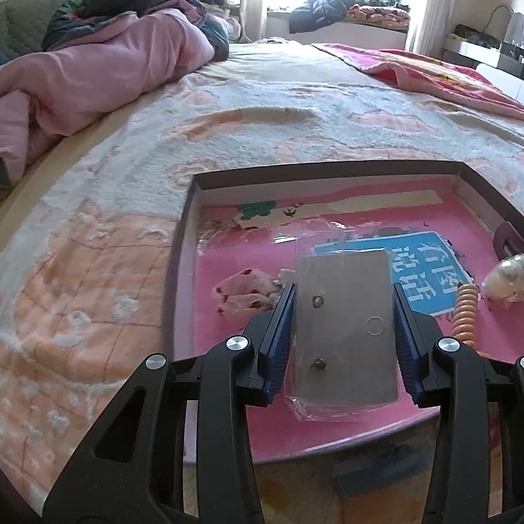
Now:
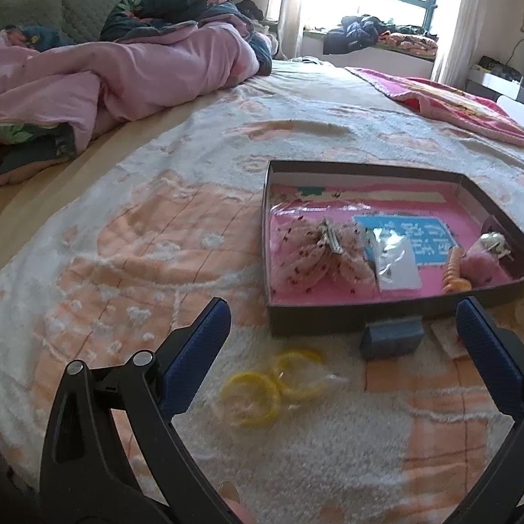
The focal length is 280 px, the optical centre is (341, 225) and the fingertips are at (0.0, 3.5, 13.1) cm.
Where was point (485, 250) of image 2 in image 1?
[508, 283]
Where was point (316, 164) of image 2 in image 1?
[262, 171]
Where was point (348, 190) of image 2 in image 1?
[307, 203]
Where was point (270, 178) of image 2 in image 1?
[196, 200]
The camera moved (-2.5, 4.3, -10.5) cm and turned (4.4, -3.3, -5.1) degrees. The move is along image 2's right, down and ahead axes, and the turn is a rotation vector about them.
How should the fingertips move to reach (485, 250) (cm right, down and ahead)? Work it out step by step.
Match in image 1: (508, 283)
Lens distortion: too large to triangulate
Depth ~ 26.8 cm
Right of the camera ~ 15.4 cm
Down from the camera ~ 2.6 cm
From the fingertips = (right, down, depth) - fingertips = (15.4, 2.6, 26.8) - (0.0, 3.5, 13.1) = (15.4, -0.9, 13.7) cm
Between the fingers? no
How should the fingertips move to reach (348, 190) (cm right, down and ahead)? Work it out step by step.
Match in image 1: (307, 203)
Lens distortion: small
With the camera's turn undone = (307, 203) rotated by (-4.4, 3.3, 5.1) degrees = (324, 222)
Shift in y = 222 - 190 = 32 px
Pixels from centre = 222 - 225 = -3 px
Depth = (focal length * move down - pixels from centre * move ahead) / shift = (280 * 4.3 - (-3) * (-10.5)) / 32 = (1204 - 31.5) / 32 = 1172.5 / 32 = 36.6 cm
Right of the camera = (x - centre x) * depth / focal length = (348 - 341) * 36.6 / 280 = 0.9 cm
Down from the camera = (y - centre y) * depth / focal length = (190 - 225) * 36.6 / 280 = -4.6 cm
From the fingertips = (right, down, depth) - fingertips = (0.9, -4.6, 36.6) - (0.0, 3.5, 13.1) = (0.9, -8.1, 23.5) cm
Between the fingers? no
